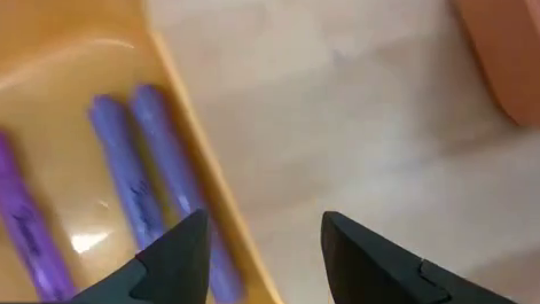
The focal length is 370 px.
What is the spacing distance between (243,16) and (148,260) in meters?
0.166

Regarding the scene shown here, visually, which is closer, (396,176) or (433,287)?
(433,287)

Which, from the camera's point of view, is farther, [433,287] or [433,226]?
[433,226]

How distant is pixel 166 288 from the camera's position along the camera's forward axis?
60mm

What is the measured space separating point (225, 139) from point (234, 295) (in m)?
0.083

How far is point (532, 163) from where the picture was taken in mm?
225

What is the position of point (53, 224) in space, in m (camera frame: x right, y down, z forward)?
(-0.117, 0.039, 0.189)

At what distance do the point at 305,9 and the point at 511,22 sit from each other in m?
0.101

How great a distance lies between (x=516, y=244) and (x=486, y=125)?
0.234 ft

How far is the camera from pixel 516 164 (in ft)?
0.733

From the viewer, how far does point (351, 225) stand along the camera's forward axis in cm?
9.7

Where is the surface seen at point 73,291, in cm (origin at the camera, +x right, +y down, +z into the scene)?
(-10.3, 7.3, 18.3)

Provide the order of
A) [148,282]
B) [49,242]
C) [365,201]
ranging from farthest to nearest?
[365,201], [49,242], [148,282]

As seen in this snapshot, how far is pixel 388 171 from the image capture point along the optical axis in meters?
0.215

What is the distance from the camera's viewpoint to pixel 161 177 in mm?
192

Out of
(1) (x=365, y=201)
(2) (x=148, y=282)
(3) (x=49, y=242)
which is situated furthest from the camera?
(1) (x=365, y=201)

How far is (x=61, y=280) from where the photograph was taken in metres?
0.179

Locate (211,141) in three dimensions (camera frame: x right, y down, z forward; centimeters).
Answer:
(-3.3, -0.6, 20.3)

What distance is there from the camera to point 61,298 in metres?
0.178

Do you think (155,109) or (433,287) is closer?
(433,287)

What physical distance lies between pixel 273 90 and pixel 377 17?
0.071 metres

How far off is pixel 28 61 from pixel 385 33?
194 millimetres

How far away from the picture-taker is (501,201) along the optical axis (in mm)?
222
